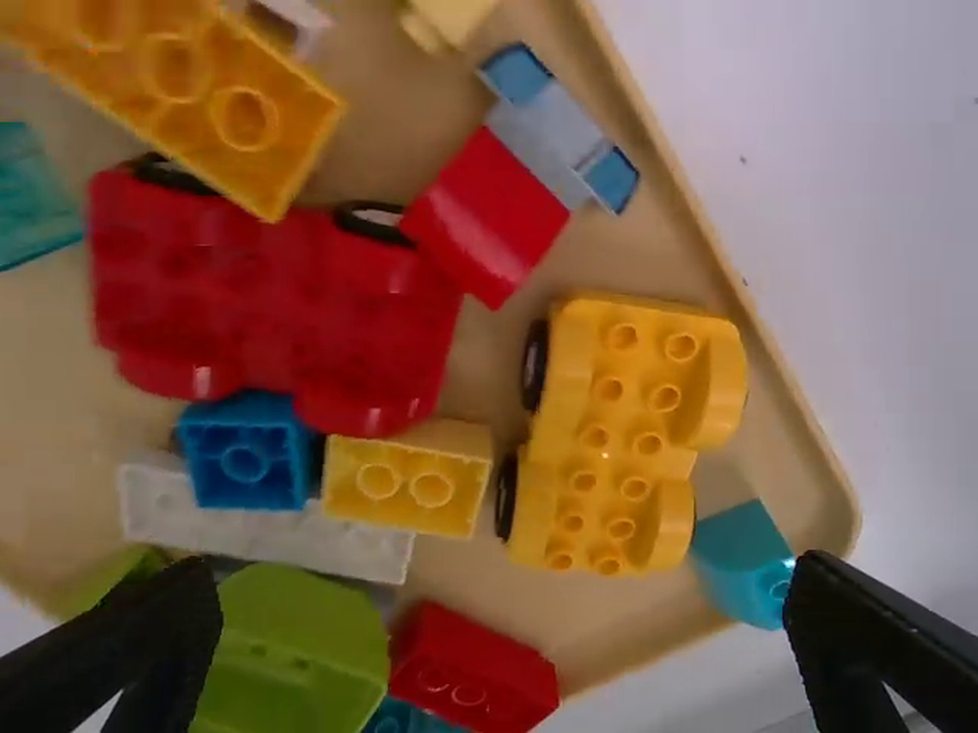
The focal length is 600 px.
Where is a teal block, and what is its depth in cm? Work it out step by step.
Location: (741, 564)
Opposite edges: (721, 511), (776, 629)
Span in the image = √((776 − 721)² + (629 − 511)²) = 130 px
True span ≈ 4.4 cm
Distance = focal length × true span / span in the image = 600 × 4.4 / 130 = 20.3 cm
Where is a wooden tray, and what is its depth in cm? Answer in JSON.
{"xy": [657, 229], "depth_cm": 17.6}
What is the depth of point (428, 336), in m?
0.17
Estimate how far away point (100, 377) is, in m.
0.20
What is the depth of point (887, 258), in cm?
18.5
